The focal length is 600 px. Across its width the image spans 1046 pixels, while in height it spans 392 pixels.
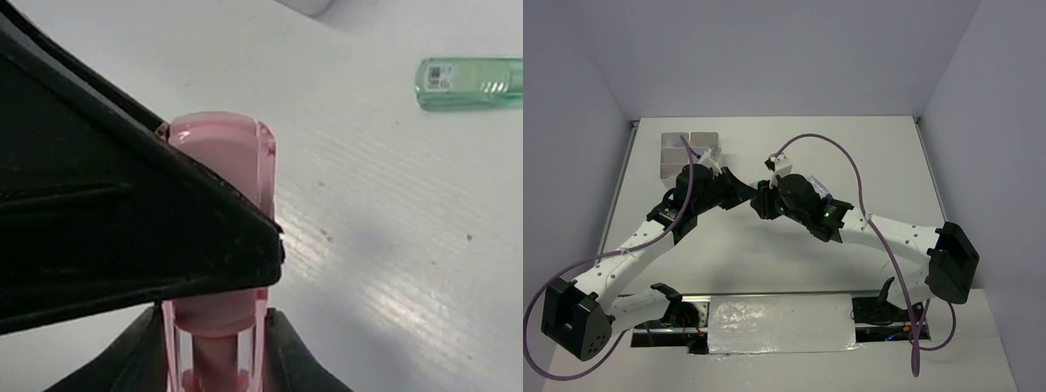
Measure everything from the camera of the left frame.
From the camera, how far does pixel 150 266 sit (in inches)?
4.64

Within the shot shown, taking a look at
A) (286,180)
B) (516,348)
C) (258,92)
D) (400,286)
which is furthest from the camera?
(258,92)

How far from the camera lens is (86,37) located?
1.480 ft

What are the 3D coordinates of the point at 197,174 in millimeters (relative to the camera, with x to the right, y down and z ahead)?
(-13, -4, 120)

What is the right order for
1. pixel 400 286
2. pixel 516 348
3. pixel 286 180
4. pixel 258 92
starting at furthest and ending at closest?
pixel 258 92 > pixel 286 180 > pixel 400 286 > pixel 516 348

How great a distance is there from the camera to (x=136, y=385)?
96mm

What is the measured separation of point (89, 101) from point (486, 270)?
0.844 ft

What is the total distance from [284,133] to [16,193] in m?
0.274

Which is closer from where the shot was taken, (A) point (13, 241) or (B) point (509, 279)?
(A) point (13, 241)

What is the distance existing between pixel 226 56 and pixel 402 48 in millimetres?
114

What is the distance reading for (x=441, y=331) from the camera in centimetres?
31.0

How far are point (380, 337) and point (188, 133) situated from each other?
227 millimetres

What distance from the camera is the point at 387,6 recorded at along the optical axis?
0.379m

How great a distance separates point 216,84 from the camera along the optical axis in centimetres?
40.2

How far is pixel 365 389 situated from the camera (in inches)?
12.30

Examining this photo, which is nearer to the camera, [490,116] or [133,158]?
[133,158]

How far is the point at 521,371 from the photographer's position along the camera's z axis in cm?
29.2

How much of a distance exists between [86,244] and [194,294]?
0.081ft

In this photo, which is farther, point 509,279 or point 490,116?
point 490,116

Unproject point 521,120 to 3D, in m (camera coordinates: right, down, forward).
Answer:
(0.140, -0.041, 0.331)

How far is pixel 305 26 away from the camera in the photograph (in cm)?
39.3

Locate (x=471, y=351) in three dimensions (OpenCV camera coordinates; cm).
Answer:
(10.7, 7.9, 30.2)
